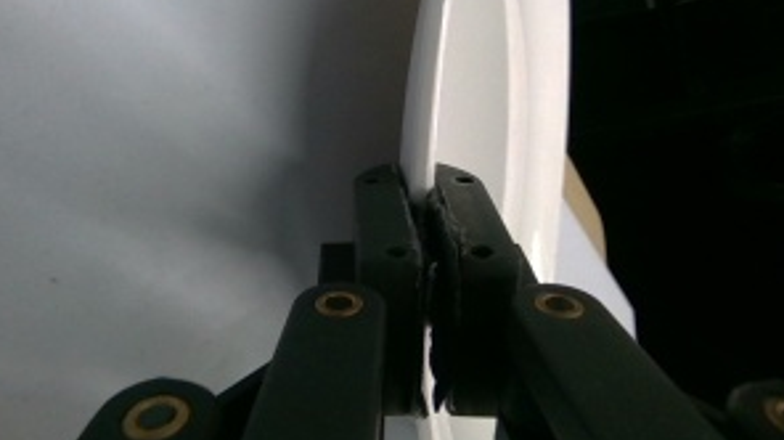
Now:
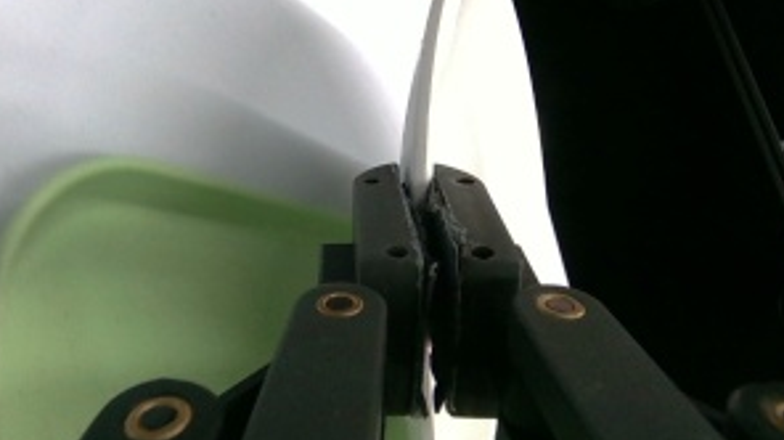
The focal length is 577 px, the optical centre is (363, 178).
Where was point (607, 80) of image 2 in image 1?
[711, 270]
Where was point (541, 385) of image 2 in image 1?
on the gripper
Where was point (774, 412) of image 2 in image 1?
on the gripper
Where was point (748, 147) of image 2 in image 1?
out of view
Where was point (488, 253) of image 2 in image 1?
on the gripper
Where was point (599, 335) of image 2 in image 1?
on the gripper
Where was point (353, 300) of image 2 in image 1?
on the gripper
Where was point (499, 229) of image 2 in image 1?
on the gripper
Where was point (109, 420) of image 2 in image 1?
on the gripper
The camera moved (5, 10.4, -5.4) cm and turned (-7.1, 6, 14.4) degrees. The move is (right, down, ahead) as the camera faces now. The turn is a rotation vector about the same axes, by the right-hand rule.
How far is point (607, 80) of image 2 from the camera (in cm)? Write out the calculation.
In image 1: (711, 270)
Lens distortion: small
Without the rotation = (711, 270) rotated by (7.1, -6, -14.4) degrees = (635, 119)
Disparity in y = 119 − 80 = 39 px
Pixels from centre = 119 − 178 = -59 px
Depth = (focal length × move down − pixels from centre × move ahead) / disparity = (577 × 10.4 − (-59) × (-5.4)) / 39 = (6000.8 − 318.6) / 39 = 5682.2 / 39 = 145.7 cm
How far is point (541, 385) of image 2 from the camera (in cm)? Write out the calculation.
In image 1: it moves with the camera, so can't triangulate
Depth by eye ≈ 6.3 cm
